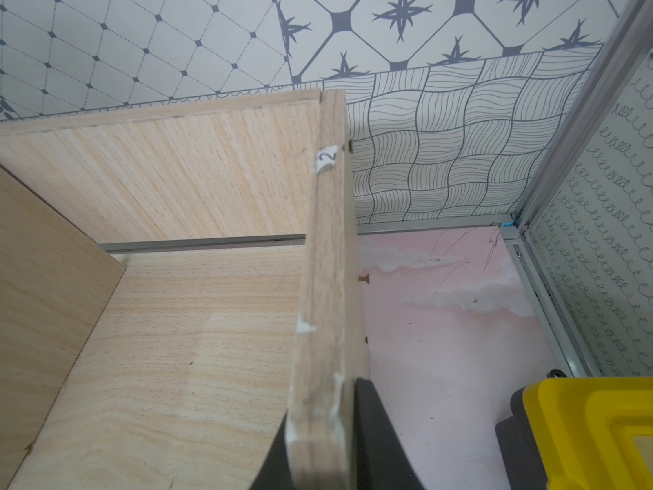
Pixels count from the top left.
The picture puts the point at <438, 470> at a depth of 0.32 metres.
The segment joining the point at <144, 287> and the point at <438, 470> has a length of 0.37 metres.
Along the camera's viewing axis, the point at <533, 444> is 0.23 metres out.
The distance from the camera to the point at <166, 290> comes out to 0.22 metres.
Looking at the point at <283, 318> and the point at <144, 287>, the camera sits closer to the point at <283, 318>.
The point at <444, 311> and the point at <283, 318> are 0.33 metres apart.
